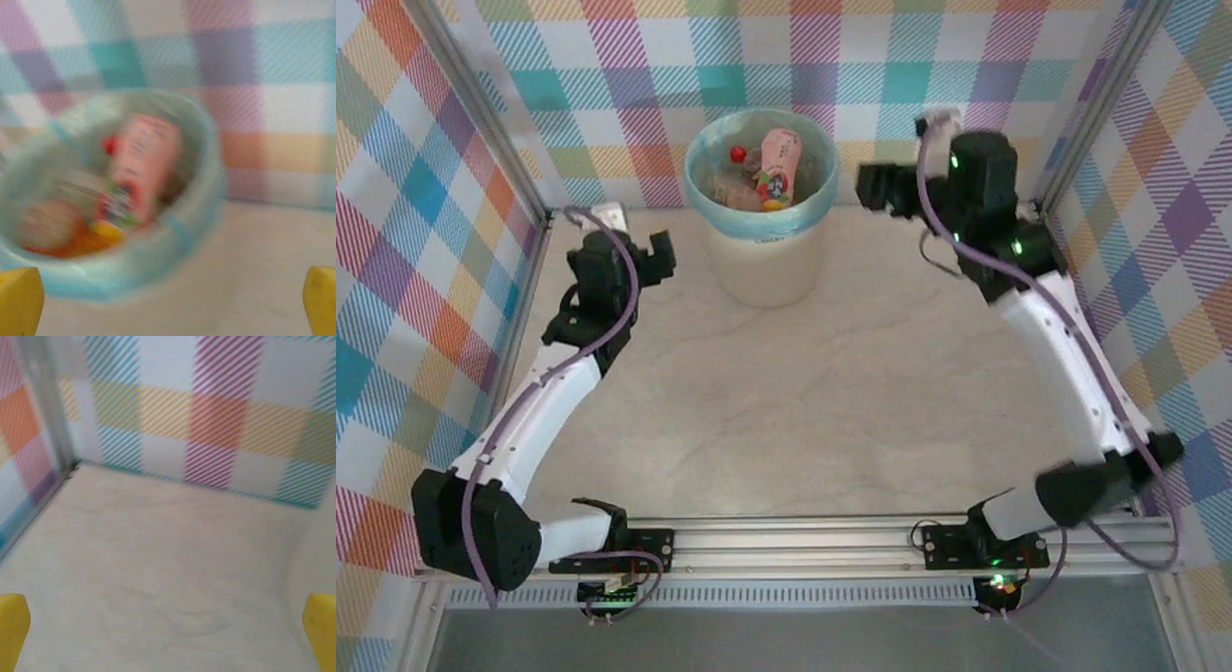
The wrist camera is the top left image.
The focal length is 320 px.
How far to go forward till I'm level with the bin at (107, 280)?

5.2 in.

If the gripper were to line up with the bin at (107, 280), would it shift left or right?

Left.

